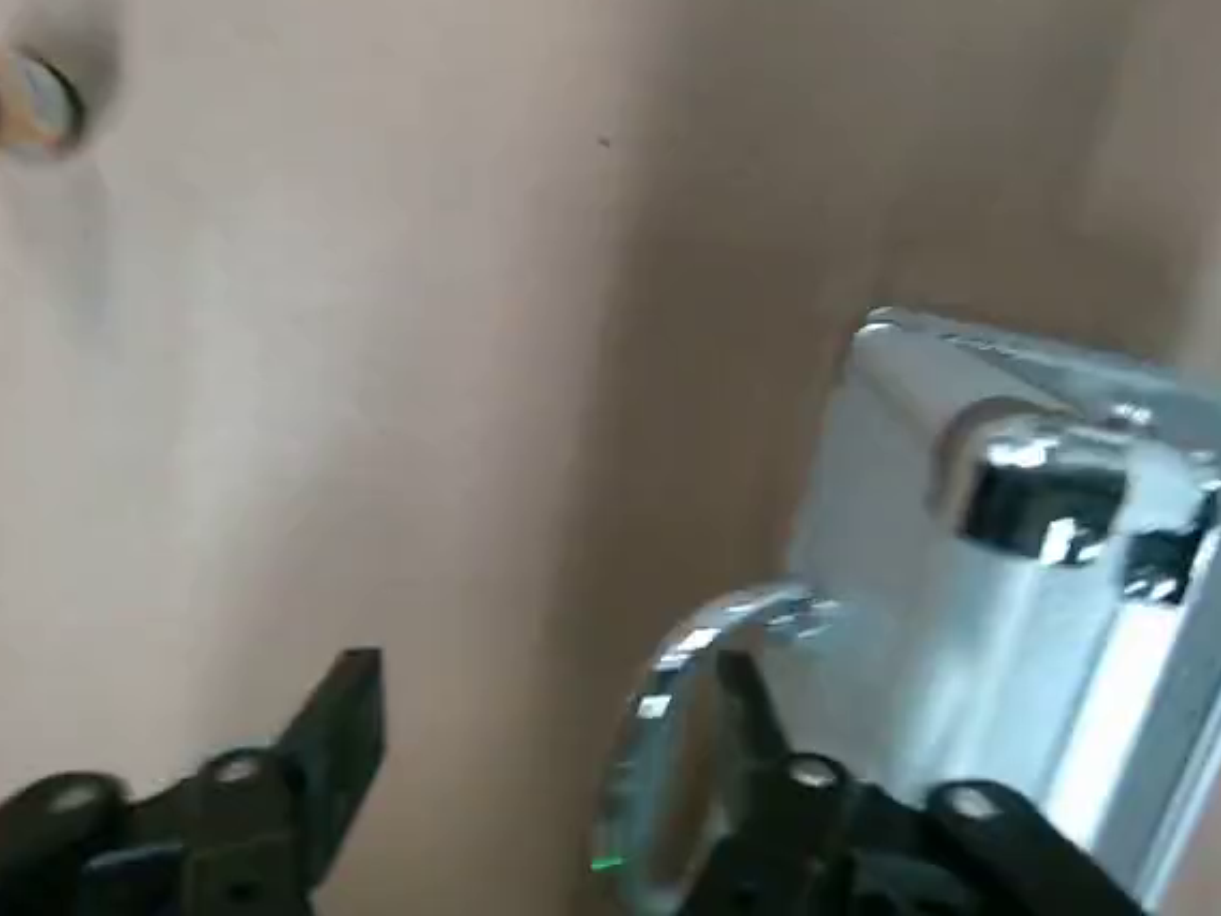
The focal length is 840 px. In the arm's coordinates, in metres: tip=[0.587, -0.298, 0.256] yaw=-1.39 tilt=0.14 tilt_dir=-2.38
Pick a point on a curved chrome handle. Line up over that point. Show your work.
Curved chrome handle: at (649, 745)
Going straight down, the gripper lands at: (546, 390)
Error right in the picture ≈ 0.024 m
Error up in the picture ≈ -0.051 m
Picture right, in the arm's axes = (cos(yaw), sin(yaw)) = (cos(-1.39), sin(-1.39)) = (0.180, -0.984)
Picture up, in the arm's axes = (-sin(yaw), cos(yaw)) = (0.984, 0.180)
Move = error right × picture right + error up × picture up = 0.024 × (0.180, -0.984) + (-0.051) × (0.984, 0.180) = (-0.046, -0.033) m
Goal = tip + move = (0.587, -0.298) + (-0.046, -0.033) = (0.541, -0.331) m
Length of the move = √((-0.046)² + (-0.033)²) = 0.057 m
Lined up to begin with (within 0.02 m)? 0.057 ≥ 0.02, so no
